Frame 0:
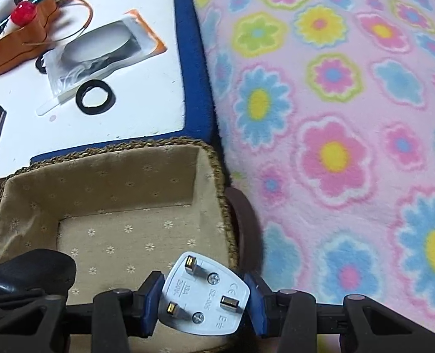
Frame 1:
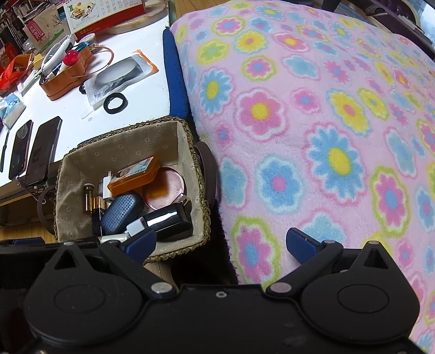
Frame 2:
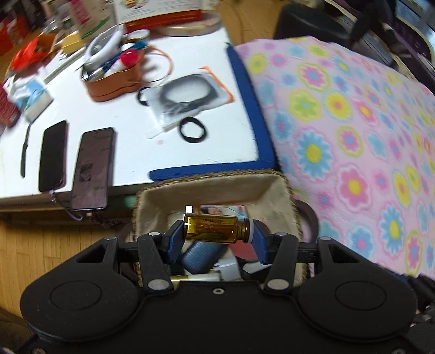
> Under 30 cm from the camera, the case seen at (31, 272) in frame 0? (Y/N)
Y
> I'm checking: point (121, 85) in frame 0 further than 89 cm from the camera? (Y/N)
N
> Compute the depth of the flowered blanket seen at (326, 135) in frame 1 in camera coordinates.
The camera is 19.4 cm from the flowered blanket seen at (326, 135) in frame 1.
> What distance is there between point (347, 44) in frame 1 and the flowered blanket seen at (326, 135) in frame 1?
That's roughly 31.5 cm.
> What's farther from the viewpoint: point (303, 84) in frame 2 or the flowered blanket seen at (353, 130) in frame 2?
Point (303, 84) in frame 2, it's more distant.
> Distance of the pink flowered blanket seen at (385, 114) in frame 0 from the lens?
That's 21.9 cm.
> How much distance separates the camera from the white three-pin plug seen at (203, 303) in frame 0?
Roughly 12.2 cm from the viewpoint.
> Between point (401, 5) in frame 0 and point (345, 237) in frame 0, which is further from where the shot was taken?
It's point (401, 5) in frame 0.
